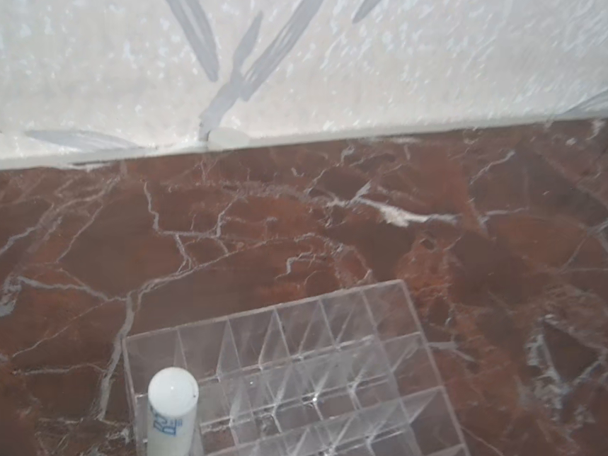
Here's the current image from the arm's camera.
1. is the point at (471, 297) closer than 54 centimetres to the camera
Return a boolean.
True
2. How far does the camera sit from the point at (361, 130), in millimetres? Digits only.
534
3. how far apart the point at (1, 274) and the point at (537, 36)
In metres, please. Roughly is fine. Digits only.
0.57
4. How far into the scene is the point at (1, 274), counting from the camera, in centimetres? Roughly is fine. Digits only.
28
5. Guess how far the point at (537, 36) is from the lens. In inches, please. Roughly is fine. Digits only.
23
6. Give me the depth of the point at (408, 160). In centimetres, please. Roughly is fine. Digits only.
48
